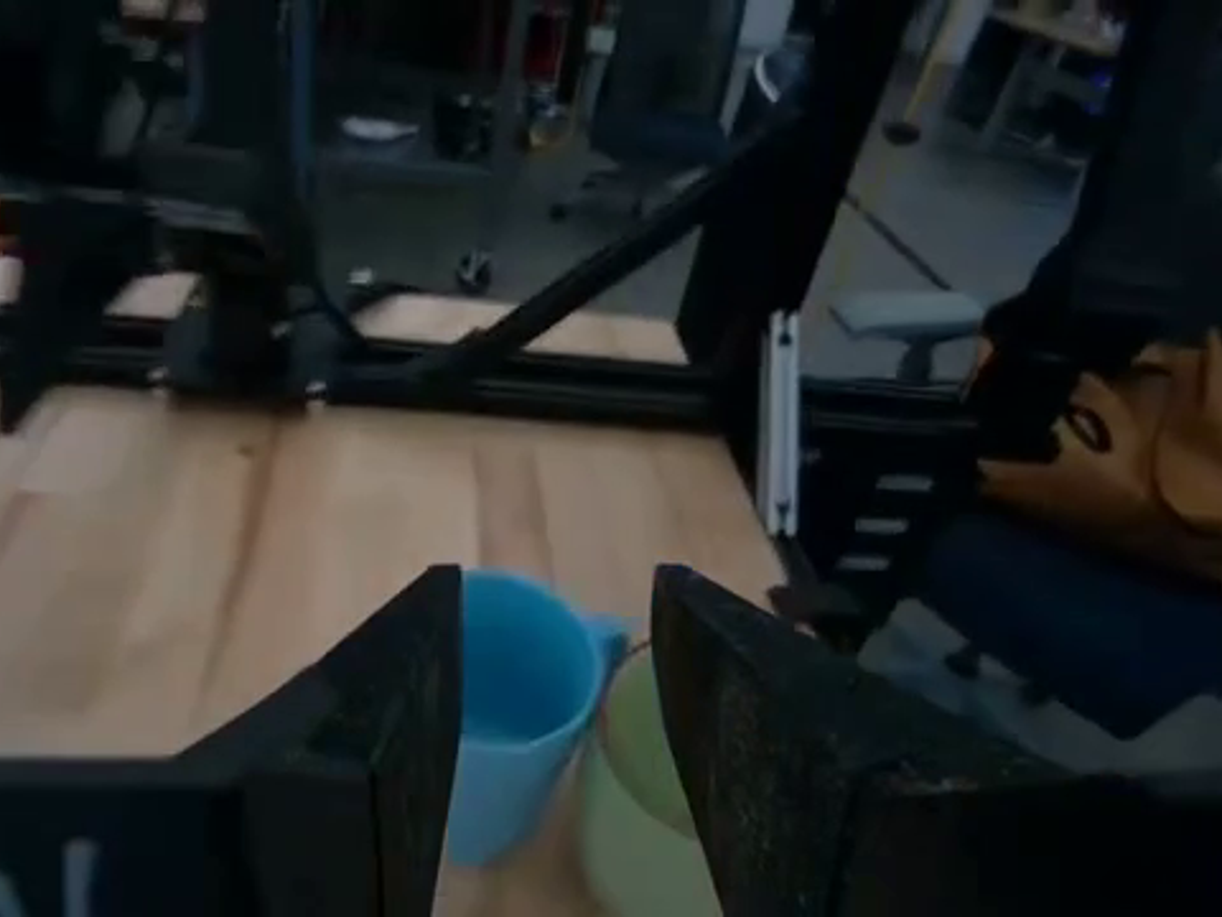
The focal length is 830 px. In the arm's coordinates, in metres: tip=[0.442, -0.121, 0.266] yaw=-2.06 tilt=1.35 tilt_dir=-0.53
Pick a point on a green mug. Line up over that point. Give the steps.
Green mug: pixel (637, 839)
Going straight down, the gripper lands: below the picture
Gap right in the picture: about 0.064 m
Gap up in the picture: about 0.085 m
Picture right, in the arm's axes = (cos(yaw), sin(yaw)) = (cos(-2.06), sin(-2.06)) = (-0.470, -0.883)
Picture up, in the arm's axes = (-sin(yaw), cos(yaw)) = (0.883, -0.470)
Move = gap right * picture right + gap up * picture up = 0.064 * (-0.470, -0.883) + 0.085 * (0.883, -0.470) = (0.045, -0.096) m
New position = tip + move = (0.442, -0.121) + (0.045, -0.096) = (0.487, -0.217) m
Length of the move = sqrt(0.045^2 + (-0.096)^2) = 0.106 m
Lined up before moving (within 0.02 m)? 0.106 >= 0.02, so no
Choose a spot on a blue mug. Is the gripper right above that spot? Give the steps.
Blue mug: pixel (543, 650)
Going straight down, the gripper lands: below the picture
Gap right in the picture: about 0.037 m
Gap up in the picture: about 0.174 m
Picture right, in the arm's axes = (cos(yaw), sin(yaw)) = (cos(-2.06), sin(-2.06)) = (-0.470, -0.883)
Picture up, in the arm's axes = (-sin(yaw), cos(yaw)) = (0.883, -0.470)
Move = gap right * picture right + gap up * picture up = 0.037 * (-0.470, -0.883) + 0.174 * (0.883, -0.470) = (0.136, -0.114) m
New position = tip + move = (0.442, -0.121) + (0.136, -0.114) = (0.578, -0.235) m
Length of the move = sqrt(0.136^2 + (-0.114)^2) = 0.177 m
Lined up (within 0.02 m)? 0.177 >= 0.02, so no
